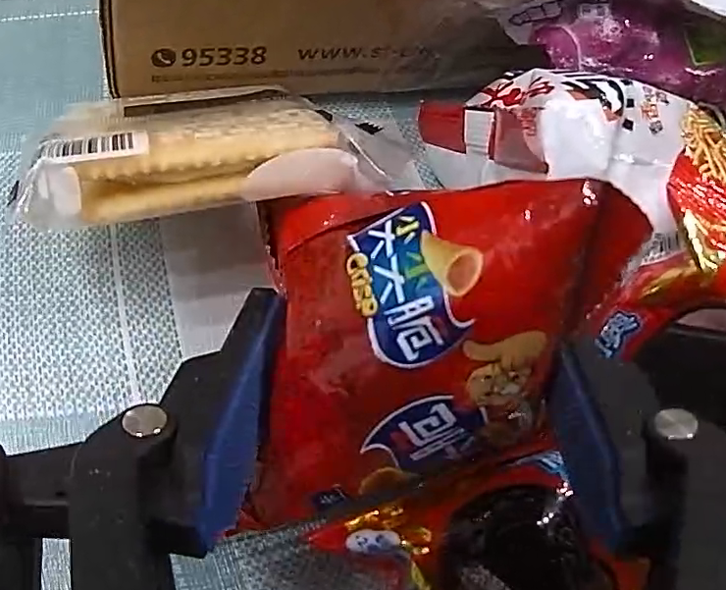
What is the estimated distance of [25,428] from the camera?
0.118 m

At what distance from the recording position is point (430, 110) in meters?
0.166

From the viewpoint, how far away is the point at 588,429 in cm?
8.3

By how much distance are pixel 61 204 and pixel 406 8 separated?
106 mm

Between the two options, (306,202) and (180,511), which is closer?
(180,511)

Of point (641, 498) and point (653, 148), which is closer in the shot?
point (641, 498)

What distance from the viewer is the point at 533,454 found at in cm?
11.2

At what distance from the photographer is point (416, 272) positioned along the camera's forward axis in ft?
0.299

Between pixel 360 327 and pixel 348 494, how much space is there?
0.116 feet

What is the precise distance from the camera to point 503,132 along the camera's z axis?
134 millimetres

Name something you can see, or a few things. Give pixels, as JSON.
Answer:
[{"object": "clear-wrapped cracker pack", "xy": [182, 168]}]

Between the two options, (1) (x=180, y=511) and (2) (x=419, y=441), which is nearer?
(1) (x=180, y=511)

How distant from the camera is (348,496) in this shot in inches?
4.25

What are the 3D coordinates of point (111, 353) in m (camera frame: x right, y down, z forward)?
(-0.057, 0.016, 0.131)

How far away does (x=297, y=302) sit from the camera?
0.099 meters

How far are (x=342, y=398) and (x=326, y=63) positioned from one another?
108 mm

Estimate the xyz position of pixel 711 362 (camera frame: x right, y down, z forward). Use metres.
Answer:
(0.065, 0.016, 0.102)

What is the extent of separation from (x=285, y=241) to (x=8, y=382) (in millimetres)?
75
